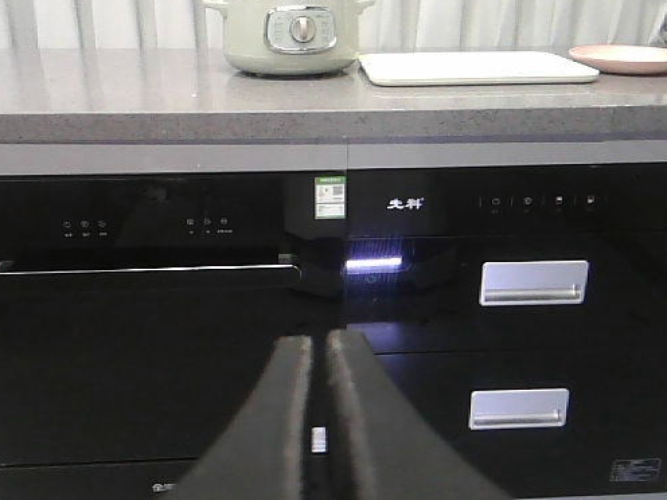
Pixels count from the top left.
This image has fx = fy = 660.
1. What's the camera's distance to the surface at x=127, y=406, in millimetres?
About 1082 mm.
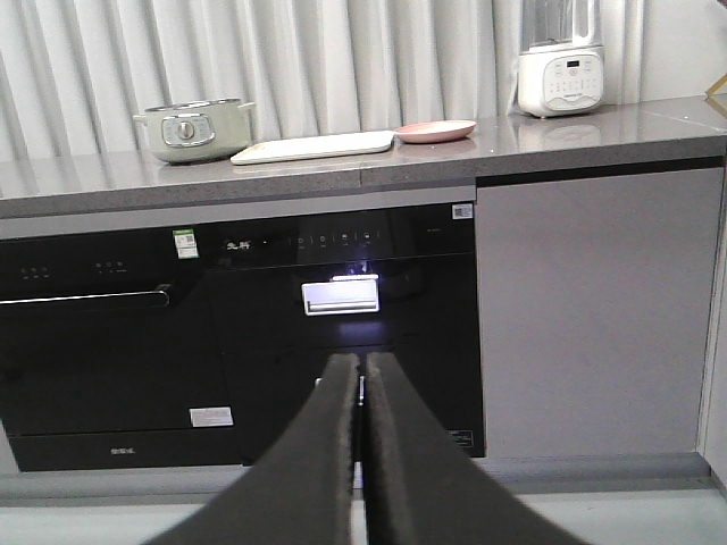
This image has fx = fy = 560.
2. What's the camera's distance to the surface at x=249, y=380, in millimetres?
About 1323 mm.
